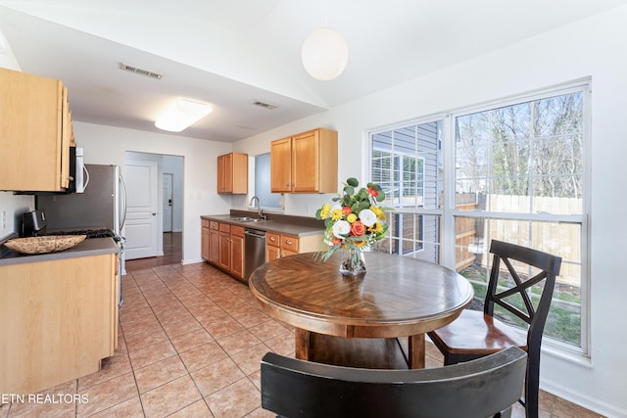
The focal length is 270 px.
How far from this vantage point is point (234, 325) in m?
2.70

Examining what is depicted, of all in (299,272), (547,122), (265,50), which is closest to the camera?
(299,272)

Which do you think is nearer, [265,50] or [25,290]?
[25,290]

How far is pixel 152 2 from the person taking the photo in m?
2.01

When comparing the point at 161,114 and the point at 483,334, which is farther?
the point at 161,114

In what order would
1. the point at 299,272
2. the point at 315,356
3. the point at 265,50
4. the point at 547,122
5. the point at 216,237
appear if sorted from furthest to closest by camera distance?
the point at 216,237, the point at 265,50, the point at 547,122, the point at 299,272, the point at 315,356

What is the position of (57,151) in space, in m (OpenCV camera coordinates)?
(-1.65, -0.37, 1.73)

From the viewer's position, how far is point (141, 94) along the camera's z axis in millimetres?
2938

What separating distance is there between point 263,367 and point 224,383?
5.81ft

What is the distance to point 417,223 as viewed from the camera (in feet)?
8.82

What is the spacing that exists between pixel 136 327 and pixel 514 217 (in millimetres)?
3476

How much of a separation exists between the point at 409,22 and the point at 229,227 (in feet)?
11.4

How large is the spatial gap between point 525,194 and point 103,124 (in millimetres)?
5460

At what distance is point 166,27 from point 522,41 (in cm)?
272

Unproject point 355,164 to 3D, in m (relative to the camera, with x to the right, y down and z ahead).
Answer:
(0.49, -0.52, 3.14)

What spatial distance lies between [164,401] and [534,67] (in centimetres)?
333

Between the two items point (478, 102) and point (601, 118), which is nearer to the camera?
point (601, 118)

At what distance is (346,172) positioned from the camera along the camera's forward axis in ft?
10.6

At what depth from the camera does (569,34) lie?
173 cm

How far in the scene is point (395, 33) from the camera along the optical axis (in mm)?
2174

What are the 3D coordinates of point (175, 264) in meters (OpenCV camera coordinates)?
(-2.54, 1.03, 4.96)

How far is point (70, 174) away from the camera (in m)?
2.45

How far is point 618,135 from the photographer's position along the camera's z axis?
1.58 meters
